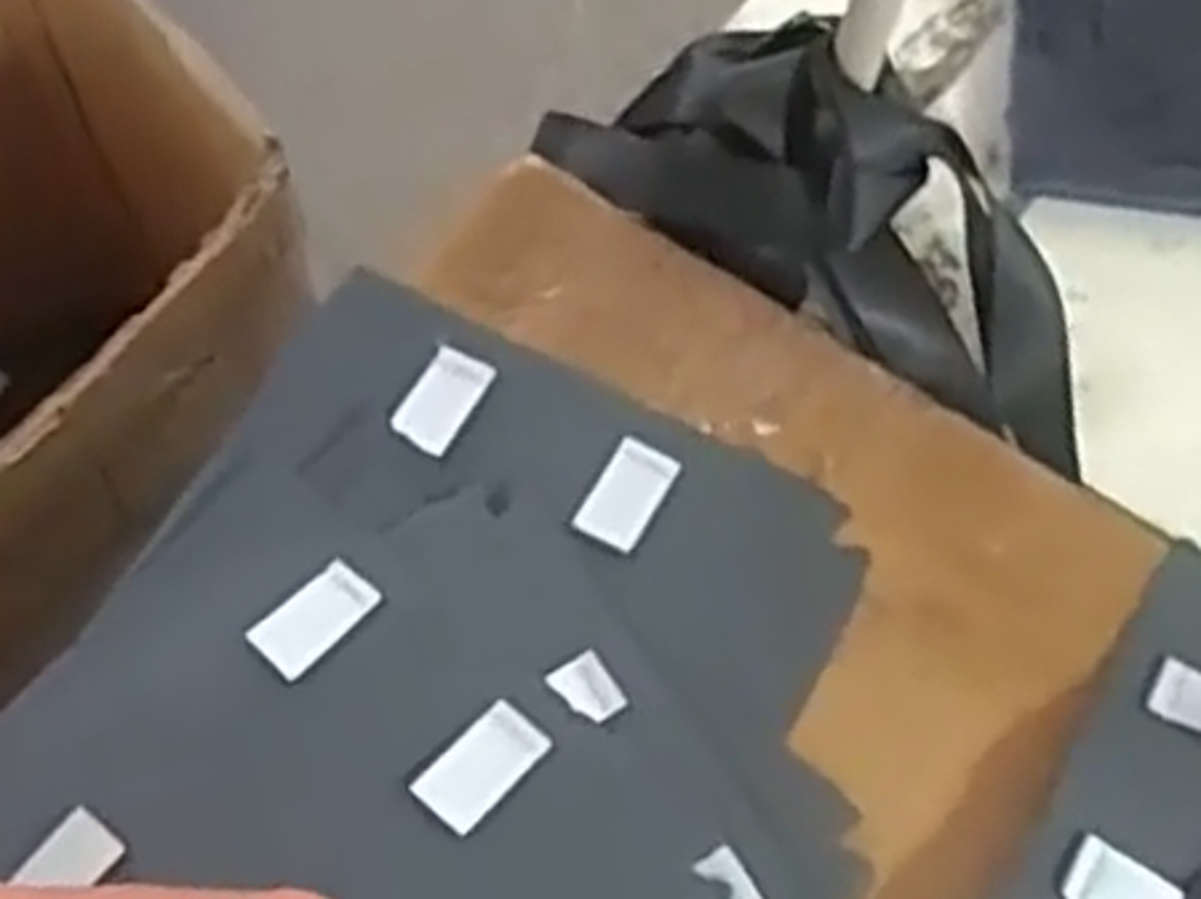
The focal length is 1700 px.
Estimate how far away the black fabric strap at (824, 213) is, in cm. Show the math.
Opposite edges: (539, 120), (1078, 446)
Physical span ≈ 20.8 cm
Span in the image = √((1078 − 539)² + (446 − 120)²) = 630 px
Distance = focal length × physical span / span in the image = 1700 × 20.8 / 630 = 56.1 cm
